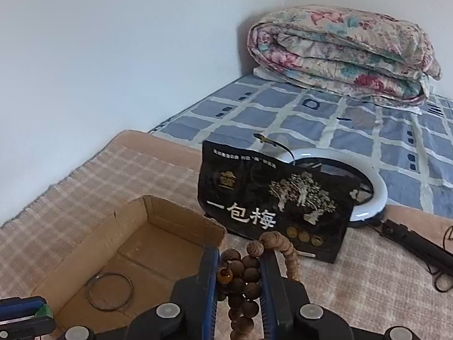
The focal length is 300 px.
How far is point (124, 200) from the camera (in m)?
0.543
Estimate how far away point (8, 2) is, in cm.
34.0
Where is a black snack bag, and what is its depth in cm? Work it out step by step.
Pixel: (253, 192)
Endpoints: (198, 181), (348, 222)
Span in the image = sqrt((348 - 198)^2 + (222 - 181)^2) = 156 px
True span: about 23.3 cm
Depth = focal length * true span / span in the image = 300 * 23.3 / 156 = 44.8 cm
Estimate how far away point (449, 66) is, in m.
1.121
